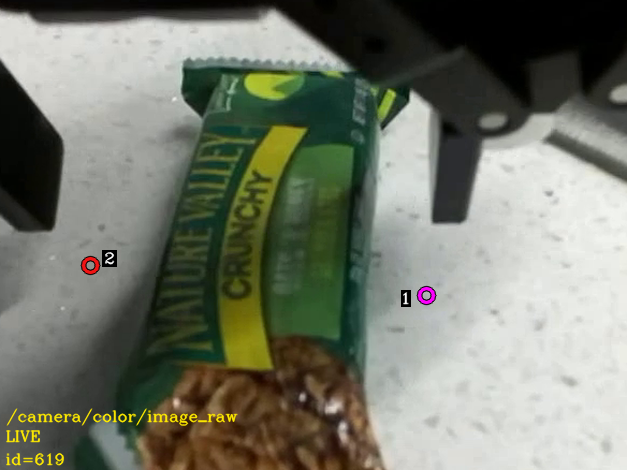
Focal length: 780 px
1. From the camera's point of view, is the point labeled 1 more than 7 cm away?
yes
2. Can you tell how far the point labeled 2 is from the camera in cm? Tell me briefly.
Approximately 18.4 cm.
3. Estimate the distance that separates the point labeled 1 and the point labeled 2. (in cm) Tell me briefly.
Just about 7.7 cm.
